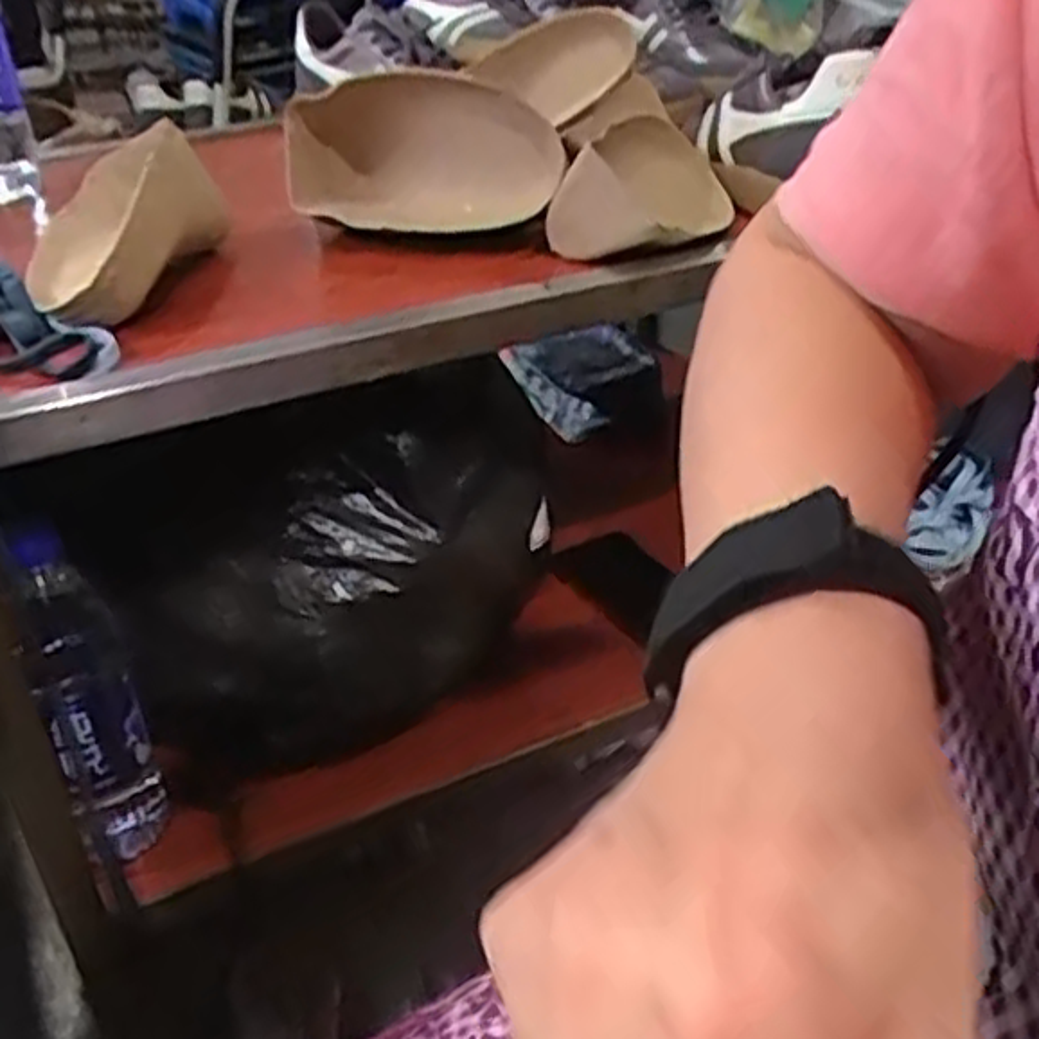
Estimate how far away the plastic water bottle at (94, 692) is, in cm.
64.3
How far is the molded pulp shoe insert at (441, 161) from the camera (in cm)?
67.1
